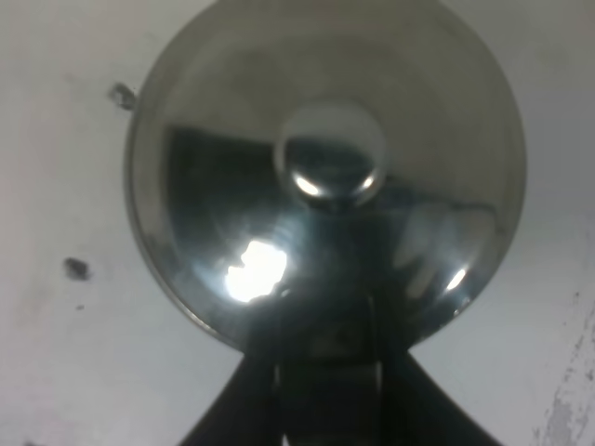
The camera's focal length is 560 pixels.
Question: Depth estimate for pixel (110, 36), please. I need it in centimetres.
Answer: About 23.1 cm from the camera.

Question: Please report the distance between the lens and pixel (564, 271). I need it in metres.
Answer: 0.219 m, roughly.

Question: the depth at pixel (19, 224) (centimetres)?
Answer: 22.7 cm.

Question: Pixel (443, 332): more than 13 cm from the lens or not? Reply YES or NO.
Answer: YES

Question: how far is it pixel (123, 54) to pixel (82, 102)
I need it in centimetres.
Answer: 2.6 cm or so.

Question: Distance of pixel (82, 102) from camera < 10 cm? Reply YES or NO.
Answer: NO

